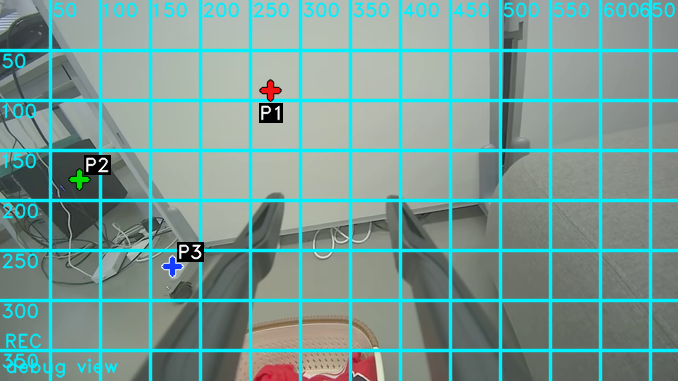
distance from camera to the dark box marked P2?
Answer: That's 152.0 centimeters.
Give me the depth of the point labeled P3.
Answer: 97.1 centimeters, roughly.
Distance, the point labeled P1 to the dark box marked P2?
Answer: roughly 168.6 centimeters
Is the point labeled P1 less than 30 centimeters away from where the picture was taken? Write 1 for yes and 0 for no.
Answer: 0
